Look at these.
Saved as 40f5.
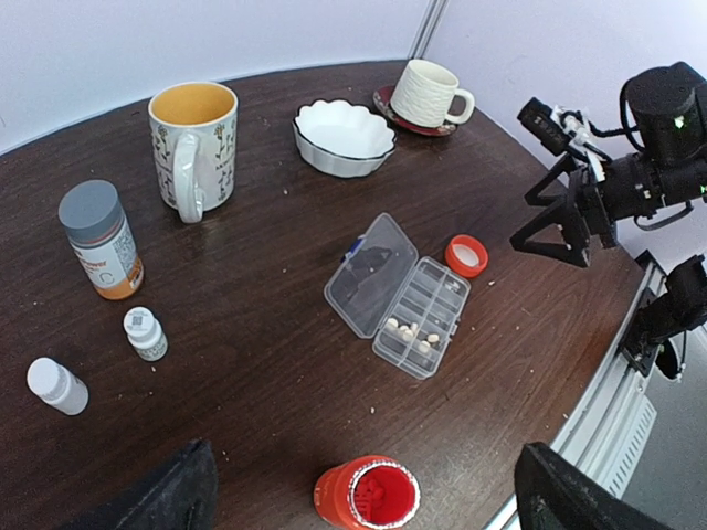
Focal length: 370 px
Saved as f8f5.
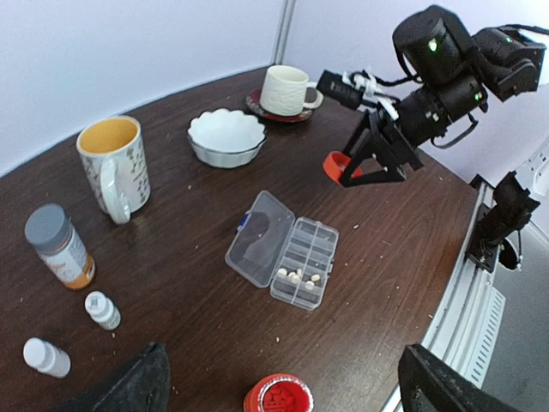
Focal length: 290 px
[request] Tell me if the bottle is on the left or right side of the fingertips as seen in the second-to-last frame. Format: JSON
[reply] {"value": "left"}
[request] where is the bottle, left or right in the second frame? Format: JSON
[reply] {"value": "left"}
